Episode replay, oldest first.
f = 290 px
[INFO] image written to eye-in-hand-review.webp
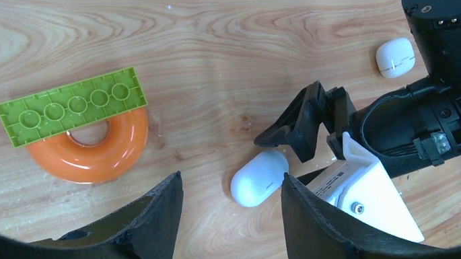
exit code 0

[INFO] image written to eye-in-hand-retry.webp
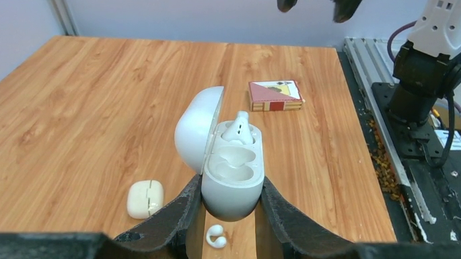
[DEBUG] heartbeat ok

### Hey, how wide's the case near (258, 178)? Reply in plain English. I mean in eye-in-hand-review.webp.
3.8 cm

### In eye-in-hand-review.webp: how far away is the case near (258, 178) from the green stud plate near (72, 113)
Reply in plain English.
16.8 cm

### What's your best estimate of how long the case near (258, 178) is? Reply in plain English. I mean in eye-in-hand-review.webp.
around 6.7 cm

